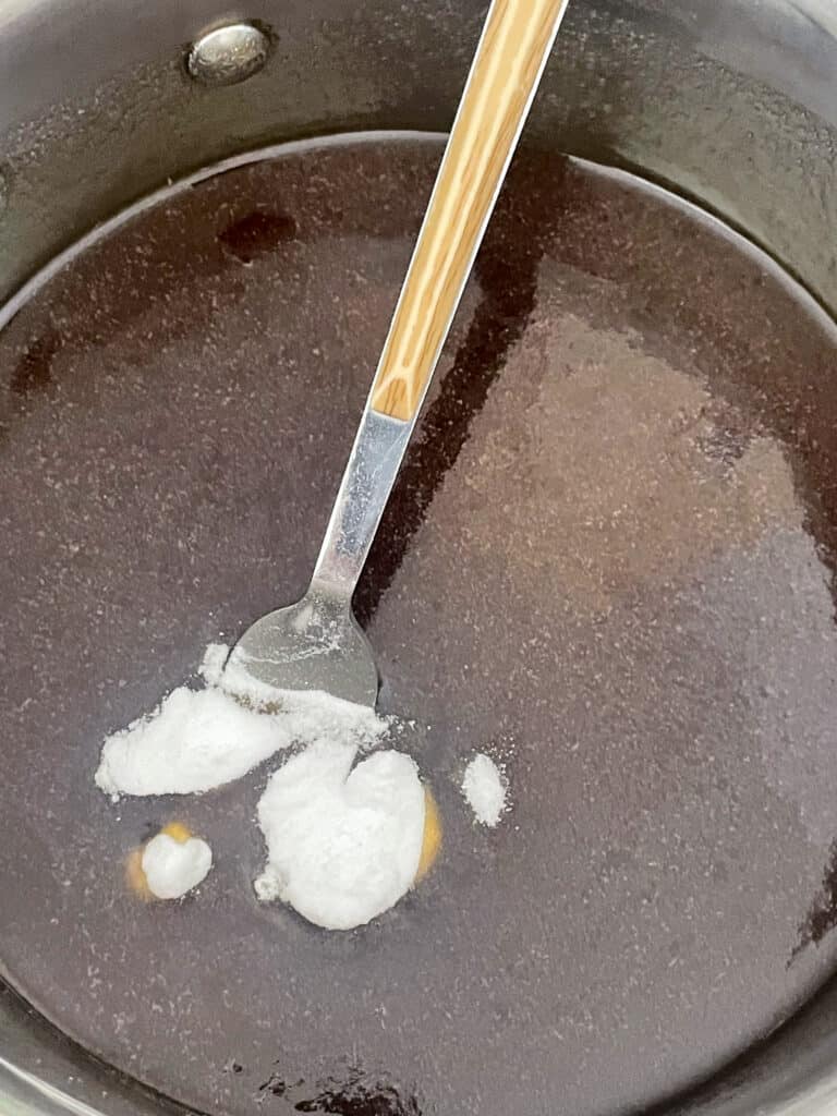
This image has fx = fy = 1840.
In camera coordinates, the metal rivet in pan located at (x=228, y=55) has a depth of 36cm.
